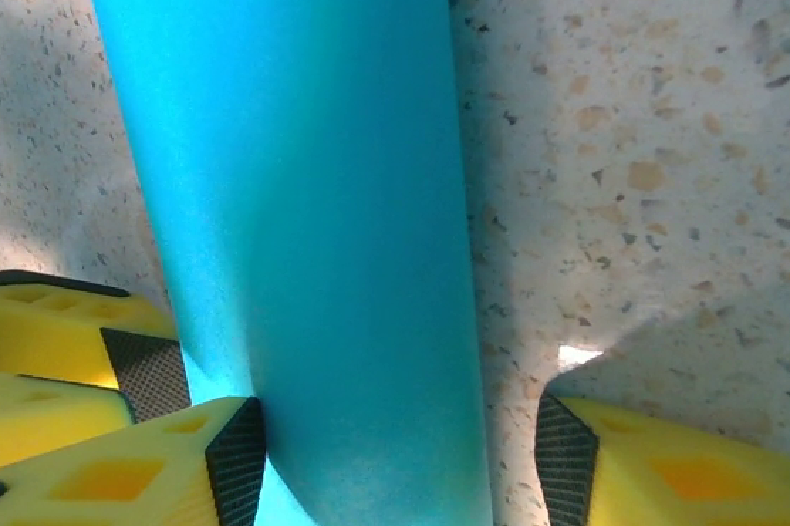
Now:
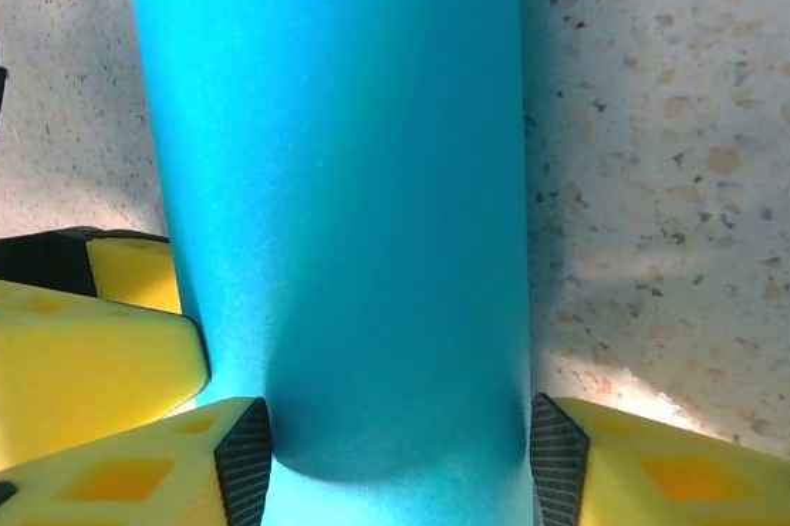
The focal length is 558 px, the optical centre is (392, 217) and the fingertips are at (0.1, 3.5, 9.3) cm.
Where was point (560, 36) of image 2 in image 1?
[463, 41]
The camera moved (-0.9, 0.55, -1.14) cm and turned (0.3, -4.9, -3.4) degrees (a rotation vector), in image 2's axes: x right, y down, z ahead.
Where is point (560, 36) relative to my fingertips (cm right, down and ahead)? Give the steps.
In image 1: (463, 41)
Lens distortion: small
With the camera's turn undone = (463, 41) rotated by (-0.3, 4.9, 3.4) degrees = (522, 48)
Shift in x = 522 - 560 = -38 px
Pixels from centre = 522 - 392 = 130 px
Depth = (focal length * move right - pixels from centre * move ahead) / shift = (558 * (-0.9) - 130 * (-1.14)) / (-38) = (-502.2 - (-148.2)) / (-38) = -354 / (-38) = 9.3 cm
Right of the camera = (x - centre x) * depth / focal length = (560 - 392) * 9.3 / 558 = 2.8 cm
Down from the camera = (y - centre y) * depth / focal length = (36 - 217) * 9.3 / 558 = -3.0 cm
Offset = (right, down, depth) - fingertips = (2.8, -3.0, 9.3) - (0.1, 3.5, 9.3) = (2.7, -6.5, 0.0) cm
If I closed now, would that point be between the fingertips? no
